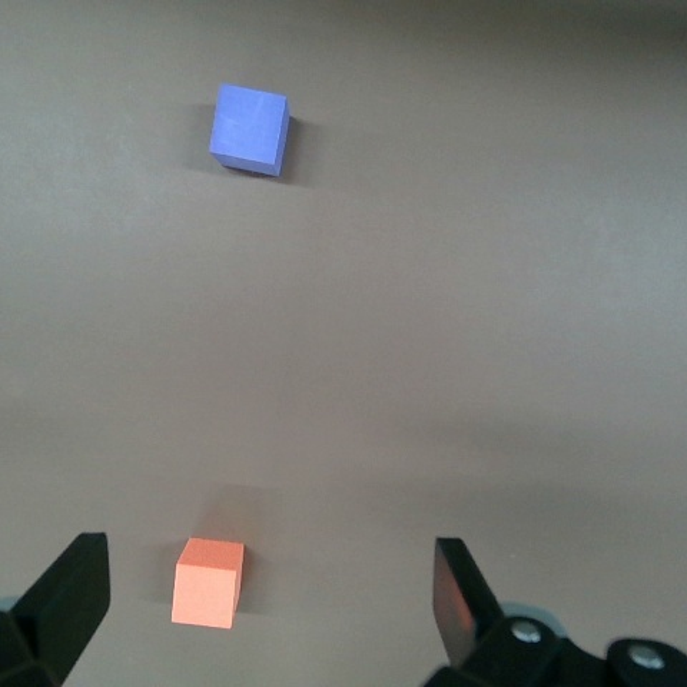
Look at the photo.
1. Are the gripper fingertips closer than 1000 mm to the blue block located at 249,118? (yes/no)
Yes.
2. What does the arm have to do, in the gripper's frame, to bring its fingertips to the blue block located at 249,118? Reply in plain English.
In the gripper frame, the offset from the fingertips to the blue block located at 249,118 is 4.2 cm to the left, 22.3 cm up and 35.5 cm forward.
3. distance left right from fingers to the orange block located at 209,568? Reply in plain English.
Laterally, the orange block located at 209,568 lies away from the gripper tips by 8.9 cm to the left.
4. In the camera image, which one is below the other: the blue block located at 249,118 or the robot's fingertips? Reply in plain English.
The robot's fingertips appear below the blue block located at 249,118 in the camera image.
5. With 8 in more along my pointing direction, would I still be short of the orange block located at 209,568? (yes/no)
Yes.
